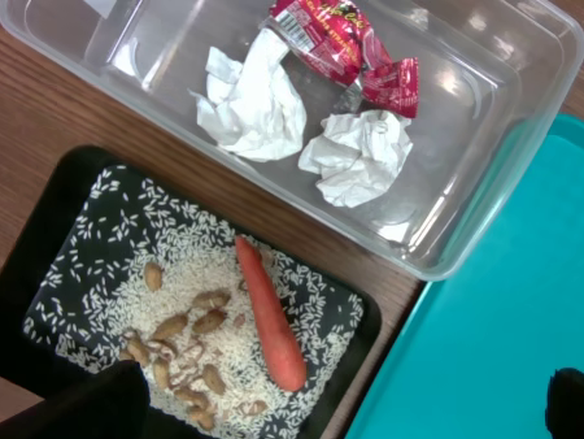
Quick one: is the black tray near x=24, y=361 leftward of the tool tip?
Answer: Yes
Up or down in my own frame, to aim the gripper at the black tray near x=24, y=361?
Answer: Down
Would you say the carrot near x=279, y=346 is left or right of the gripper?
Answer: Left
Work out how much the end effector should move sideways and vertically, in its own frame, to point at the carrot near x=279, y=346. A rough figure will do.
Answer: Left 54mm and down 150mm
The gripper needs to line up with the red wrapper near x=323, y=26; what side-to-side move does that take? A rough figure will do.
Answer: Left 20mm
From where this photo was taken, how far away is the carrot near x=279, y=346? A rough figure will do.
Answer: Around 328mm
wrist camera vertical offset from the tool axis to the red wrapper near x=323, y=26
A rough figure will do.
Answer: Up 74mm
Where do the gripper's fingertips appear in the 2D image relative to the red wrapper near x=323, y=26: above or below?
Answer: Below
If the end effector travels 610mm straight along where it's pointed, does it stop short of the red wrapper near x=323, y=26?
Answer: No
